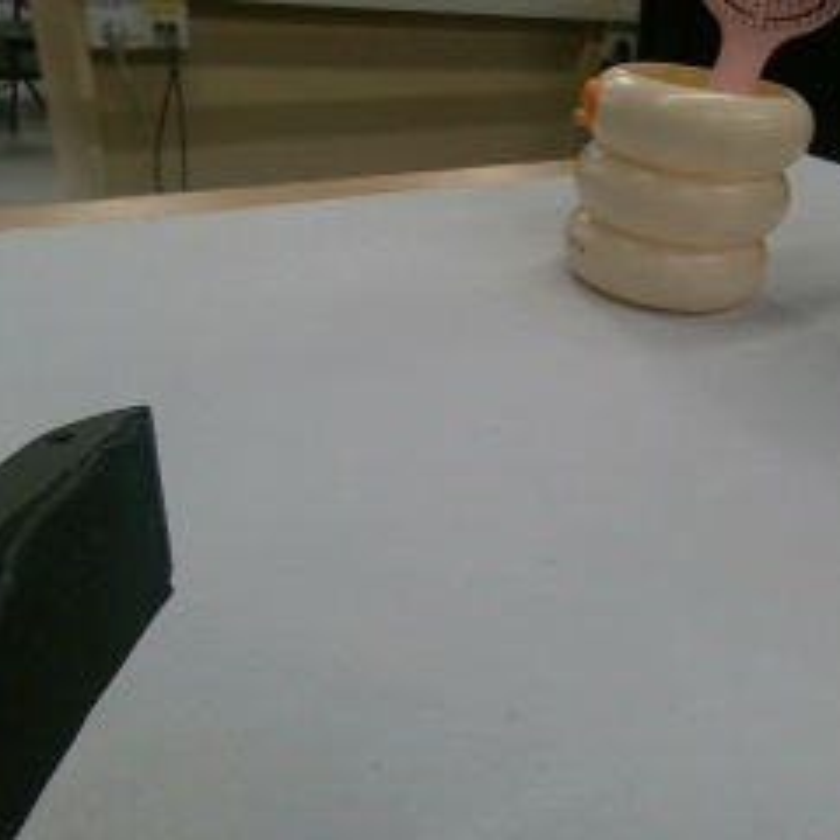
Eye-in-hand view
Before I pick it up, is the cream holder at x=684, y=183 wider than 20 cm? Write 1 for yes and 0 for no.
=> 0
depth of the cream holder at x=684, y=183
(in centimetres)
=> approx. 33 cm
